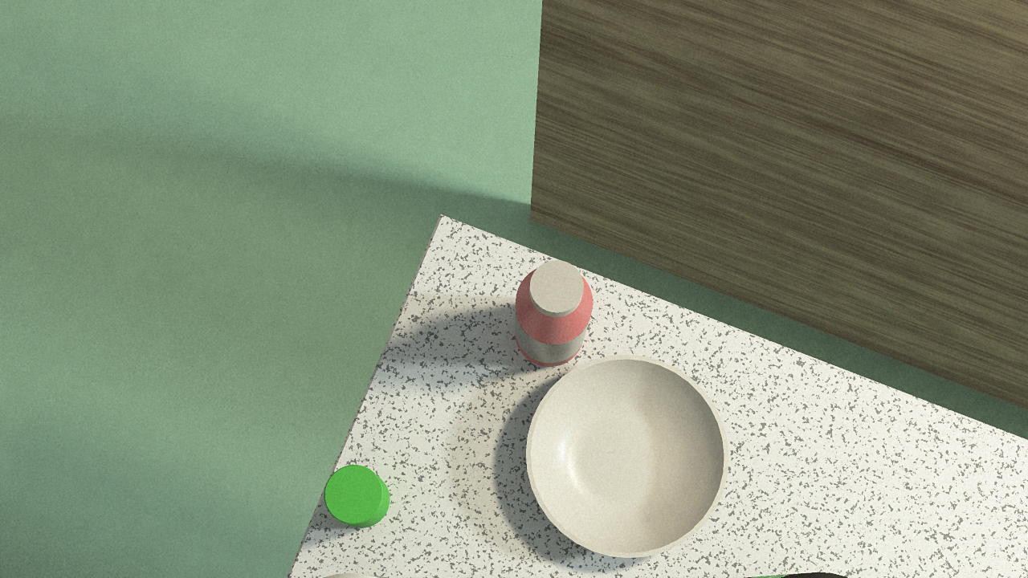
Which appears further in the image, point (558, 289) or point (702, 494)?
point (702, 494)

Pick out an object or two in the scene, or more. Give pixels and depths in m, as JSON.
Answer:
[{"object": "bottle", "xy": [552, 313], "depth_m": 0.750}]

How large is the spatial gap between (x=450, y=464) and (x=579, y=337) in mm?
127

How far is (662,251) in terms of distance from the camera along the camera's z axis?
1.594 metres

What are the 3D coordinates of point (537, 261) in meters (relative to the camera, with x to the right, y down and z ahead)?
(0.016, -0.018, 0.893)

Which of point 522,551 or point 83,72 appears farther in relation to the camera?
point 83,72

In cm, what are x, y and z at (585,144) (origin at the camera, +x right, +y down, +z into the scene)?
(7.2, -14.4, 134.1)

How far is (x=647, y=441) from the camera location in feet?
2.830

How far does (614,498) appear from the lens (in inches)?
33.65

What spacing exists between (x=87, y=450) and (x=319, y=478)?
0.281 m

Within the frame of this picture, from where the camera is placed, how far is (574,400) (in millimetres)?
859

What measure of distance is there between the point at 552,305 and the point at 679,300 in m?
0.933

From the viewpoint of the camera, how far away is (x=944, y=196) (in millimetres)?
1123

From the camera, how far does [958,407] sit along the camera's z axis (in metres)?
1.634

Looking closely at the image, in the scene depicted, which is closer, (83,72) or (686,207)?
(686,207)

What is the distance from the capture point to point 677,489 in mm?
854

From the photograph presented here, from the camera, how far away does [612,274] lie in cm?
166.9

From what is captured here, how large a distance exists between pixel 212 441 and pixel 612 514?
88.1 centimetres
